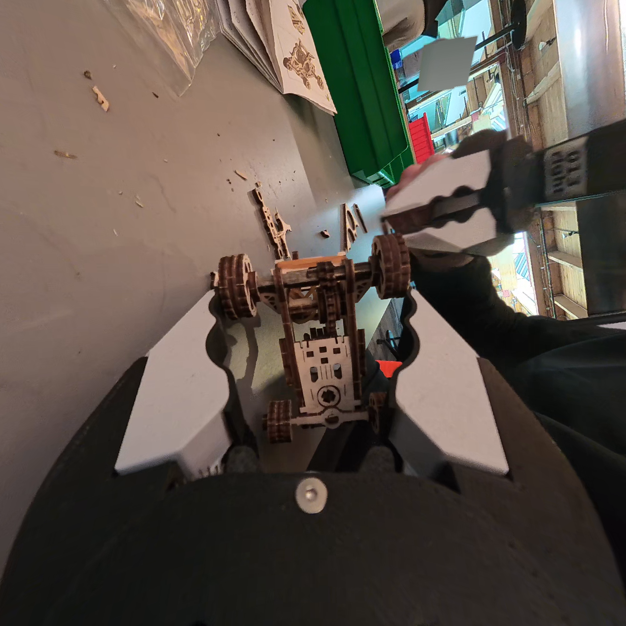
The car at 318,342 is at a depth of 14 cm.
Going straight from the car at 318,342 to the surface at 343,439 covers 15 cm.
Of the surface at 20,96 and the surface at 528,103, the one in front from the camera's view is the surface at 20,96.
In the real scene, the surface at 525,72 and the surface at 20,96 are separated by 754 cm, point to point.
The surface at 186,167 is at a depth of 15 cm.
Looking at the surface at 343,439 and the surface at 593,70, the camera sits closer to the surface at 343,439.
From where the picture was taken, the surface at 525,72 is about 481 cm away.
From the lens, the surface at 191,184 is about 15 cm away.
